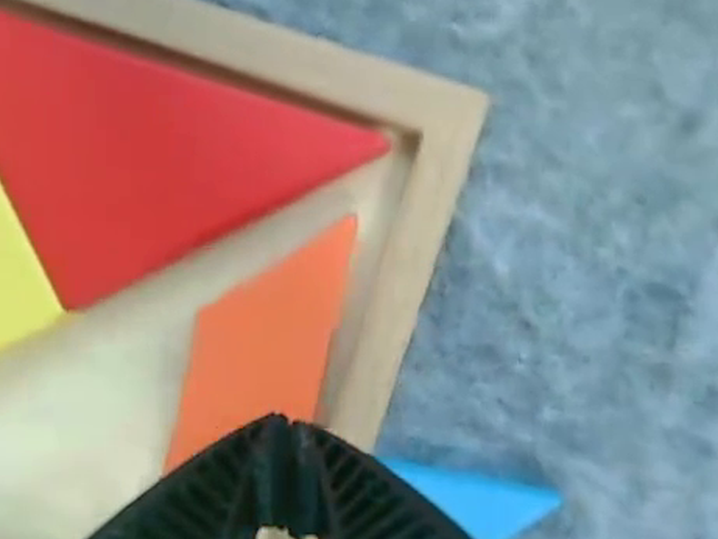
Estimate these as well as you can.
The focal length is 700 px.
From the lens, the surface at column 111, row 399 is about 5.3 inches away.
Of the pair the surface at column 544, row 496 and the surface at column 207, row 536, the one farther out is the surface at column 544, row 496.
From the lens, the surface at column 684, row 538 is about 5.1 inches away.
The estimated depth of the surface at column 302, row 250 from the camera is 5.0 inches.
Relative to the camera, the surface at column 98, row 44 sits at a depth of 5.0 inches.
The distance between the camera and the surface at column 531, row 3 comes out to 5.3 inches.
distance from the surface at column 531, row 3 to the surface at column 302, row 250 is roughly 2.4 inches
